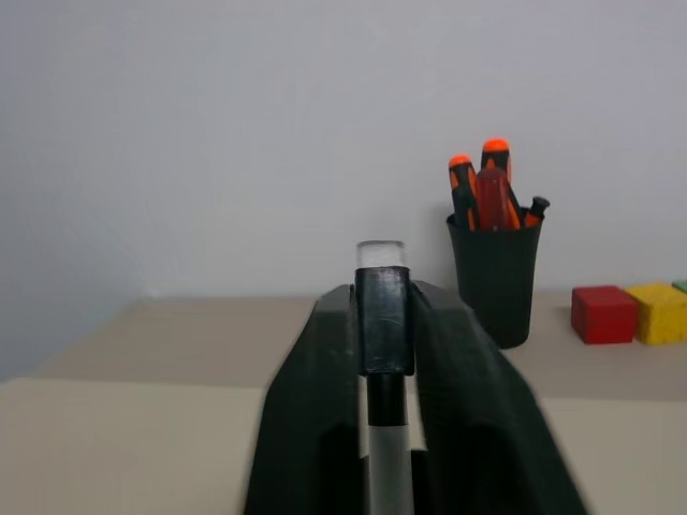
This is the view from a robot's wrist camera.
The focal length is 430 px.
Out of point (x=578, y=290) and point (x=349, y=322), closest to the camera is point (x=349, y=322).
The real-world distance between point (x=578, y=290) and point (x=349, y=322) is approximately 401mm.
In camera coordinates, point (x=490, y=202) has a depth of 365mm.
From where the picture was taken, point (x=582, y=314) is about 395mm away.
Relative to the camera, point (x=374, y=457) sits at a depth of 100mm.
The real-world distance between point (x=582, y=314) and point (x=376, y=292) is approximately 372mm.
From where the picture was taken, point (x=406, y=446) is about 102mm away.
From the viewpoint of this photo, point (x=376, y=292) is 95mm away.
